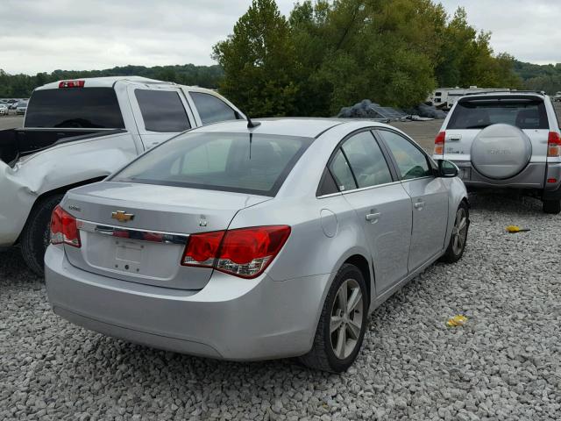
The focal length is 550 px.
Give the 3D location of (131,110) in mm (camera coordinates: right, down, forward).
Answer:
(-1657, -1103, 6047)

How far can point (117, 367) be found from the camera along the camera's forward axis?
3.44 metres

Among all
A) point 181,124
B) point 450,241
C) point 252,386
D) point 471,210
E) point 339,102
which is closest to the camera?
point 252,386

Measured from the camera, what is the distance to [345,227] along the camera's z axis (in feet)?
10.5

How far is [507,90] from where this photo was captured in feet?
30.0

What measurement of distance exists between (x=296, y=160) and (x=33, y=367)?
2.12 meters

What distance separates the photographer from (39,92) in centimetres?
657

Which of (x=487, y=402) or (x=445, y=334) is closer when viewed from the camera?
(x=487, y=402)

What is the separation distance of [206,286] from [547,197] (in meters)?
6.84

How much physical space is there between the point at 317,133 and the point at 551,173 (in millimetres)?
5410

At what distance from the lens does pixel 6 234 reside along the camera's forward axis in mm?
4605

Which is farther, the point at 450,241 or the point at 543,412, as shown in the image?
the point at 450,241

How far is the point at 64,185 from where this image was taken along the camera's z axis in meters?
4.97

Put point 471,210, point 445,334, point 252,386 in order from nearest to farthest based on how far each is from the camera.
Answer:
point 252,386 < point 445,334 < point 471,210

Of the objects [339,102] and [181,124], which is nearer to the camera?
[181,124]

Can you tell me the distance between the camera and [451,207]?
5203 mm

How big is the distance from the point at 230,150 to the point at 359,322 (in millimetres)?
1387

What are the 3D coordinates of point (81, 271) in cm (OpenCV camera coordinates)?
(-111, 34, 305)

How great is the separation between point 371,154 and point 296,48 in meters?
55.7

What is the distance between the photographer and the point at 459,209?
5.71 meters

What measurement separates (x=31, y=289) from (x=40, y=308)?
1.74 ft

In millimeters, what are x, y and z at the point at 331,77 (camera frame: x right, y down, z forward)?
(5055, -13091, 53750)

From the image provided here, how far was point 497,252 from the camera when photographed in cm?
625
